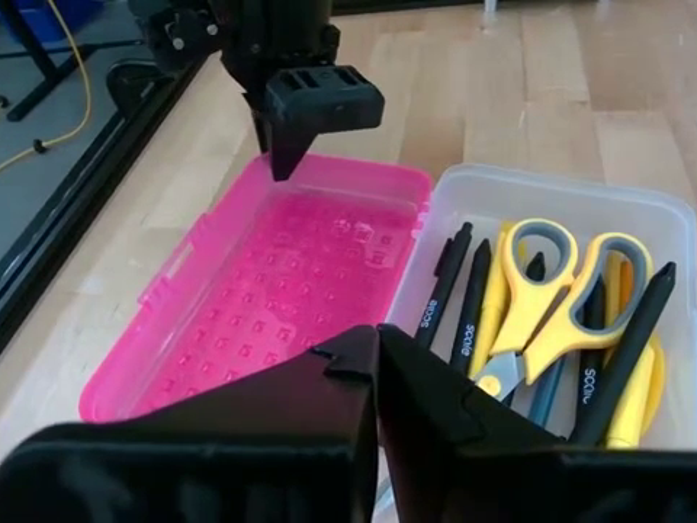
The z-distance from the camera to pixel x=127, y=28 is 293.5cm.
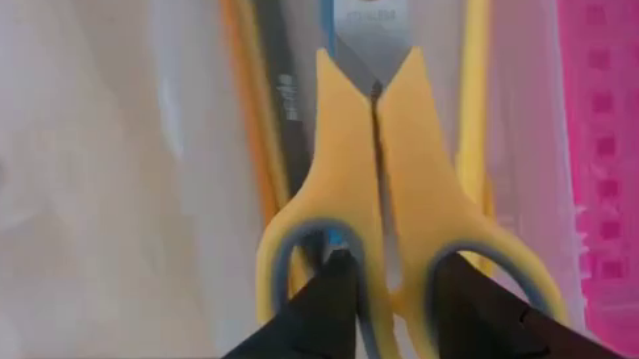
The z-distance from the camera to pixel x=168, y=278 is 20.1cm.
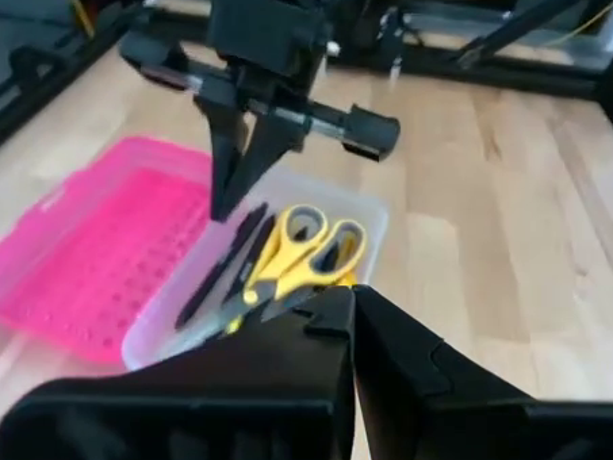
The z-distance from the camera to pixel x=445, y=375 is 6.4cm.
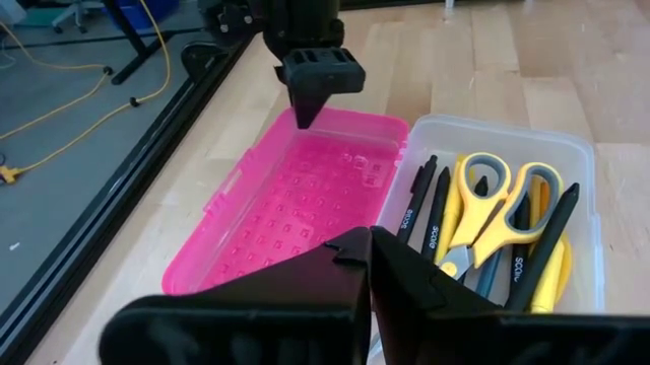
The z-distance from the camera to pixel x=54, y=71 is 293.3cm.
